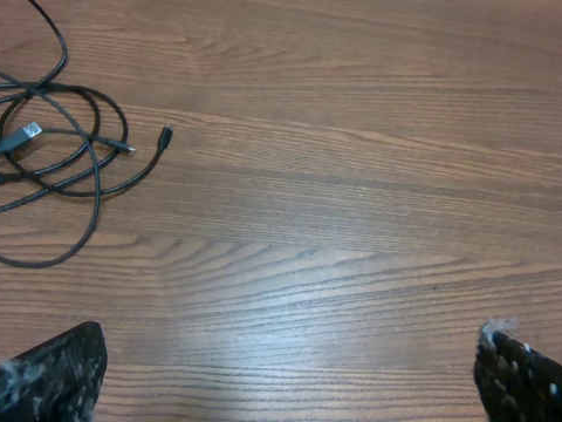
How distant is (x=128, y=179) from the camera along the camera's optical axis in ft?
1.35

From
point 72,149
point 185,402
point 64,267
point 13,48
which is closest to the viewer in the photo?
point 185,402

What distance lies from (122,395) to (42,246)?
0.527ft

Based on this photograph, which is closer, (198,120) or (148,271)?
(148,271)

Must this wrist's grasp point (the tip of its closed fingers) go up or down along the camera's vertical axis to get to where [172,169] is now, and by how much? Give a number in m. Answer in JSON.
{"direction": "up", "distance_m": 0.080}

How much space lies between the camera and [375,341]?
1.242 ft

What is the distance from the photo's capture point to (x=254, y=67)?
19.79 inches

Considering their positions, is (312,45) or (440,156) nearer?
(440,156)

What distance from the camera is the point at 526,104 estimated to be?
54.9 centimetres

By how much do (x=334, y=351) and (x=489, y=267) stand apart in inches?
8.34

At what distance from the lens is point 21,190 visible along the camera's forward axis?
0.39 meters

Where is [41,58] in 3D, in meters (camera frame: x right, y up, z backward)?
(-0.285, 0.183, -0.463)

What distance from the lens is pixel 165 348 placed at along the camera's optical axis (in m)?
0.35

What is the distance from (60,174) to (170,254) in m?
0.15

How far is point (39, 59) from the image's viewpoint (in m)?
0.46

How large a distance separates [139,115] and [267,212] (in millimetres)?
189

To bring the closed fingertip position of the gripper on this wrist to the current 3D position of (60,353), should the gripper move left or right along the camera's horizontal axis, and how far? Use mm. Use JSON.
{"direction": "left", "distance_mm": 48}

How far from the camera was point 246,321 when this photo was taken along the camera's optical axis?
37.0 cm

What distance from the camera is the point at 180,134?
44.5 cm

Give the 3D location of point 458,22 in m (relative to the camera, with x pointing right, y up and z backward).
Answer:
(0.290, 0.306, -0.605)

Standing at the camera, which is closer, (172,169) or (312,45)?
(172,169)

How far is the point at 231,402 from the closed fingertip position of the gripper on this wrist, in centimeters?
28.4

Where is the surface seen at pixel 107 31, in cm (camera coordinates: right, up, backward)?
(-22.2, 23.0, -49.4)

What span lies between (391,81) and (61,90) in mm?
419

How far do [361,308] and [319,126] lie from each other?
0.749 ft

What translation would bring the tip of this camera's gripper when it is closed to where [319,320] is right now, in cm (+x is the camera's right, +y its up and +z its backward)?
(3.6, -7.6, -28.5)

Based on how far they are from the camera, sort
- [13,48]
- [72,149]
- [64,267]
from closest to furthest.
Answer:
[64,267] < [72,149] < [13,48]
